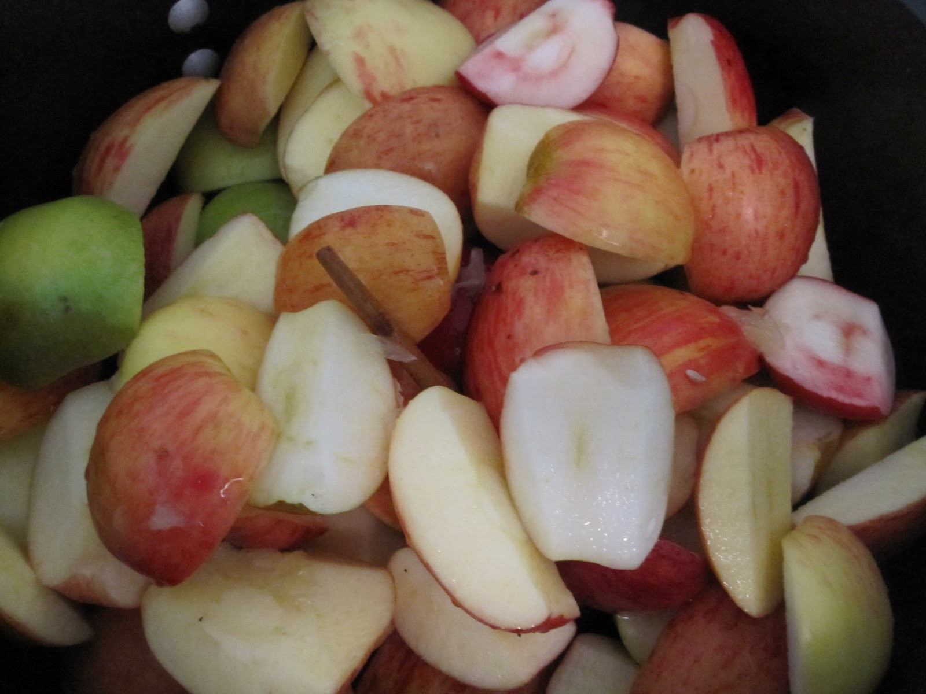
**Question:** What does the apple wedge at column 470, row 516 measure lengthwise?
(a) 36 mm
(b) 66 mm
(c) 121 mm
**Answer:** b

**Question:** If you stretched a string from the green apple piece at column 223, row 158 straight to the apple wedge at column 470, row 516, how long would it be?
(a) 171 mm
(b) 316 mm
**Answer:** a

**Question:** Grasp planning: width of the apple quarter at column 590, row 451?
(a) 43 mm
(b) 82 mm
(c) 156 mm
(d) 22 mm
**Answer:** a

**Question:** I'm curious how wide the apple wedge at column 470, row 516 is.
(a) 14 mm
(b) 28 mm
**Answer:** b

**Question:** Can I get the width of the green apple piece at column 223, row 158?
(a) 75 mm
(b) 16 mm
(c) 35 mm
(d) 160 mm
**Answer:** c

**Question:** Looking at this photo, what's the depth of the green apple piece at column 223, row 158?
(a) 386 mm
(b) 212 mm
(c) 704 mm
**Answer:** a

